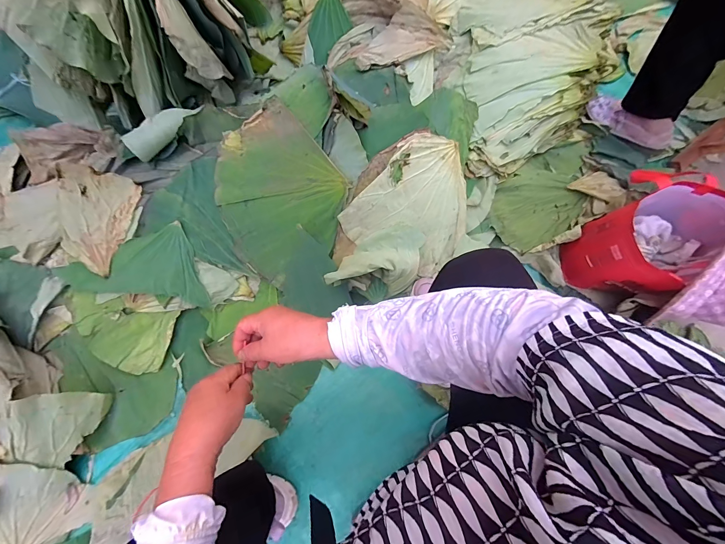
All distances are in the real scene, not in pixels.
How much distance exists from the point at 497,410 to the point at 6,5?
1.00m

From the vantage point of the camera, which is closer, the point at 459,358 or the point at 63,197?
the point at 459,358

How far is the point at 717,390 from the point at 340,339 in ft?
0.84

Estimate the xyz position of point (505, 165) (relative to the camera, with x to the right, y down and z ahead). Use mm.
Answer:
(364, -270, 828)

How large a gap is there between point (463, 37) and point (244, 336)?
1046 mm

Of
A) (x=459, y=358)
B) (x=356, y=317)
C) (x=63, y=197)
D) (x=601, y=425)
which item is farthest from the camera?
(x=63, y=197)

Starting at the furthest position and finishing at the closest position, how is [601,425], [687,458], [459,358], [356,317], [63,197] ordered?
[63,197] → [356,317] → [459,358] → [601,425] → [687,458]

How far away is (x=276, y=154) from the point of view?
0.70 meters

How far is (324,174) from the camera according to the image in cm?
68.7

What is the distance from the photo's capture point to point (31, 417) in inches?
23.67

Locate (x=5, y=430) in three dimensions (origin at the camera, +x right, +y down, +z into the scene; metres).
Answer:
(-0.653, 0.290, 0.595)

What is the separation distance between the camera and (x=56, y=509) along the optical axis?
25.83 inches

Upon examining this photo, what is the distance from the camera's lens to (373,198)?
690mm

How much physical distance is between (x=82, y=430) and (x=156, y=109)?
0.71 metres

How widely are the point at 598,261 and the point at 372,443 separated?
0.61m

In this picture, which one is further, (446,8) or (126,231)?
(446,8)

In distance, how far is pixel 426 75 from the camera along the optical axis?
2.999 ft

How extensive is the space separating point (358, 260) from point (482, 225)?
0.34 metres

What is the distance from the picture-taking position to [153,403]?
28.47 inches

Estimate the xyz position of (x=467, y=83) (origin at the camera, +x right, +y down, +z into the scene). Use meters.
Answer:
(0.288, -0.517, 0.893)

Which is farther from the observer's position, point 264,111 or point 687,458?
point 264,111

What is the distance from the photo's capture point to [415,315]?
1.011 ft

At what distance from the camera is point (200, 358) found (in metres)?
0.75
